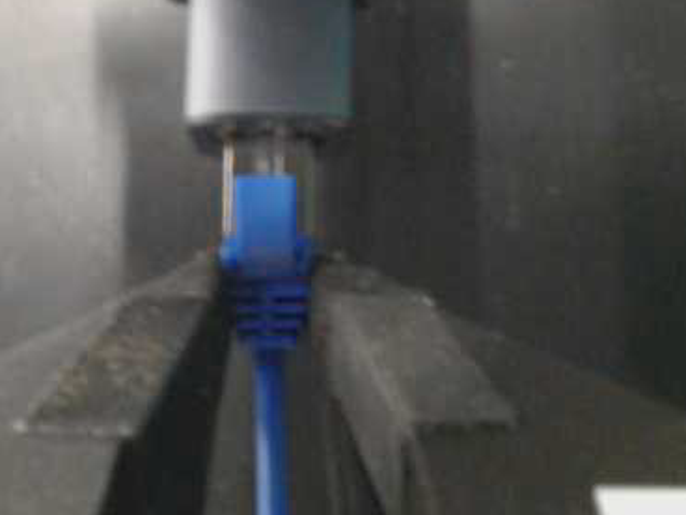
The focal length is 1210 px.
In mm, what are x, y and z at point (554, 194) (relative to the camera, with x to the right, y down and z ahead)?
(34, -10, 198)

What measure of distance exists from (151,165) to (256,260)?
0.167ft

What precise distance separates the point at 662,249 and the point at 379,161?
0.05 m

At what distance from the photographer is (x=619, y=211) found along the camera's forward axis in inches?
7.76

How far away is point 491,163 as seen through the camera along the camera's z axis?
0.651 ft

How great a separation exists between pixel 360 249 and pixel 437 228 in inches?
0.50

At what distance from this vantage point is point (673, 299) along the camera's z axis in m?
0.19

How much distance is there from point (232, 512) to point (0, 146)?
74mm

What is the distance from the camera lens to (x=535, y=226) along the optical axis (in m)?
0.20

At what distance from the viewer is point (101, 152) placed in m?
0.20

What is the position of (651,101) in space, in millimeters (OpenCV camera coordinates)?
(51, -26, 203)

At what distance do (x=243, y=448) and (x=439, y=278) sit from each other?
0.04 metres

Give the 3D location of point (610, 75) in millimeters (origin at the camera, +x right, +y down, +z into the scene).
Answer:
(44, -30, 204)

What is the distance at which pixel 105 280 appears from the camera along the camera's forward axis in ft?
0.65

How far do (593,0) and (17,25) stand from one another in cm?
10.0

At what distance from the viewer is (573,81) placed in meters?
0.20

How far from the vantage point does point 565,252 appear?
0.20 m

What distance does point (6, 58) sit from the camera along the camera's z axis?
210 millimetres
